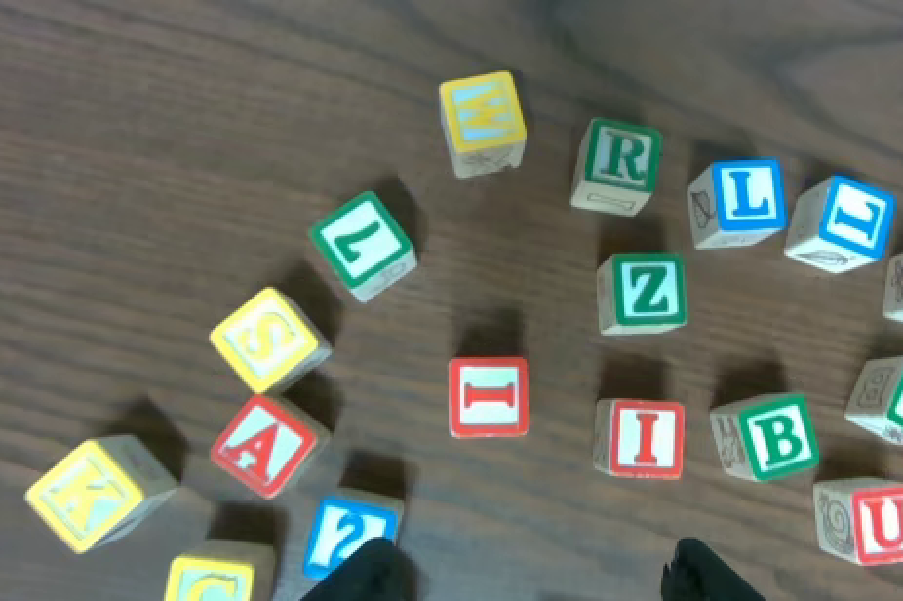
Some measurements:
The width across the red-bordered cube at (490, 412) works out to 3.0 cm.
From the viewpoint of this photo, the red-bordered cube at (490, 412) is 24.5 cm away.
